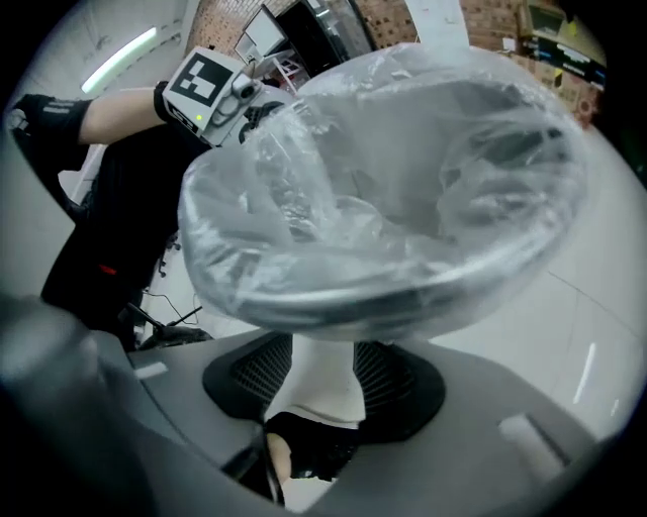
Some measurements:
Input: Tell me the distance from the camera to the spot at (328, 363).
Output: 281 mm from the camera.
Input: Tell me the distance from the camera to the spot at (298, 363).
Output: 304 mm from the camera.
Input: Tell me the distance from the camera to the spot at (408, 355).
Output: 61 mm from the camera.
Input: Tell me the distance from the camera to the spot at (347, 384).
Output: 243 mm from the camera.
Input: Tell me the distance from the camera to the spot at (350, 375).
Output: 250 mm from the camera.
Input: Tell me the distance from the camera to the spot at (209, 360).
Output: 52 mm from the camera.
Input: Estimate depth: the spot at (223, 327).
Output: Around 452 mm.
